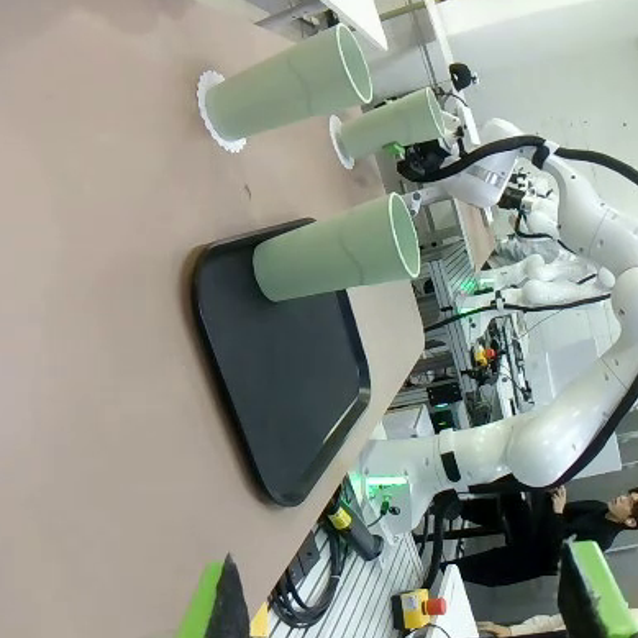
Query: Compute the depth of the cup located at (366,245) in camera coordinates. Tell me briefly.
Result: 54.9 cm from the camera.
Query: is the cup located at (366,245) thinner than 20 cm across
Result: Yes.
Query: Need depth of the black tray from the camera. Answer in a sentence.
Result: I'd say 63.3 cm.
